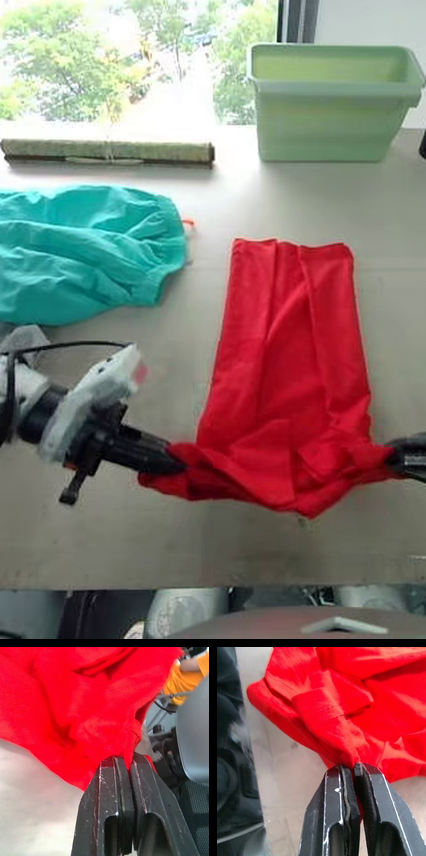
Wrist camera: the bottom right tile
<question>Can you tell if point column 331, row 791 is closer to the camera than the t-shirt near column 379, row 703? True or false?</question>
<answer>true</answer>
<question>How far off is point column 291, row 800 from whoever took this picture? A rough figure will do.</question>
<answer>approx. 16 cm</answer>
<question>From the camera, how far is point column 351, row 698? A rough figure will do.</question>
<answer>approx. 14 cm</answer>
